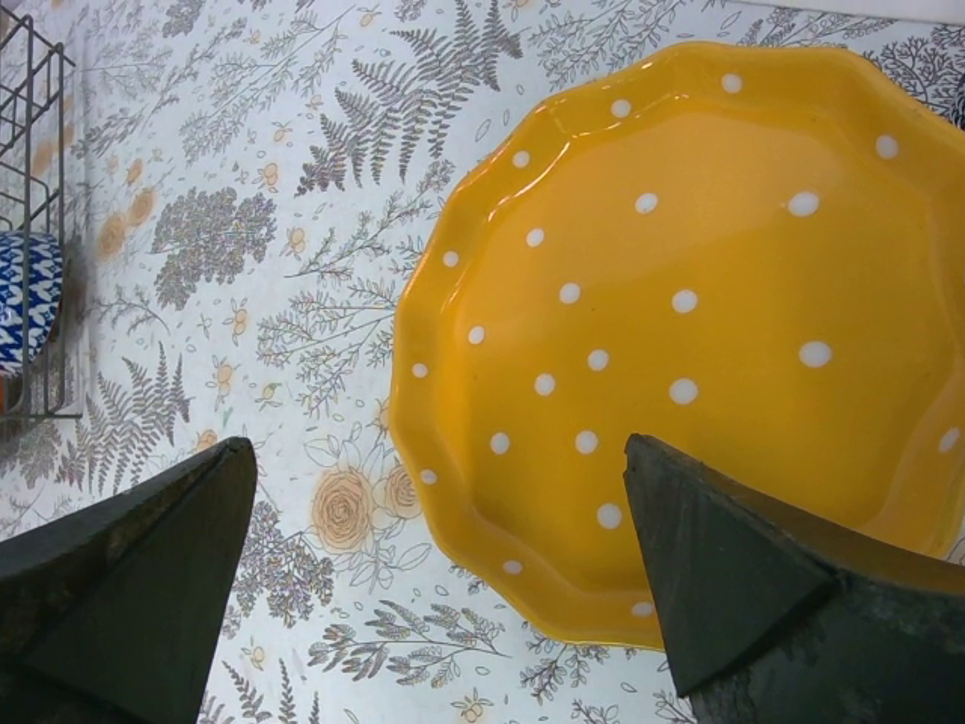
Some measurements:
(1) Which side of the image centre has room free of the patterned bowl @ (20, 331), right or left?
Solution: right
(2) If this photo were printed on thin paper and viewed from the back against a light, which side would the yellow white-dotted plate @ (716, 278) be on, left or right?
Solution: left
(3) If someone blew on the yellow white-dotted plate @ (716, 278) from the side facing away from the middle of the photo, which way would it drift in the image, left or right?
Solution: left
